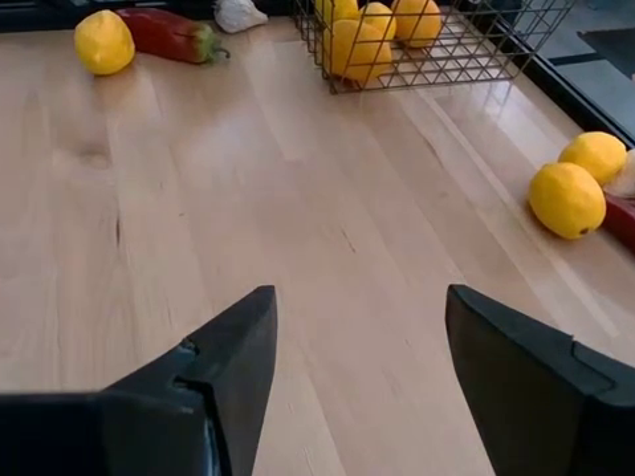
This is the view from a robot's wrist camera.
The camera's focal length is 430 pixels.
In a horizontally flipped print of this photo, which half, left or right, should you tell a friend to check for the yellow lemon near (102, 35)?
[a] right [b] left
[a]
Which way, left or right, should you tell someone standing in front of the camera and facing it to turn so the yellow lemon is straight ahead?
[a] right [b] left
[a]
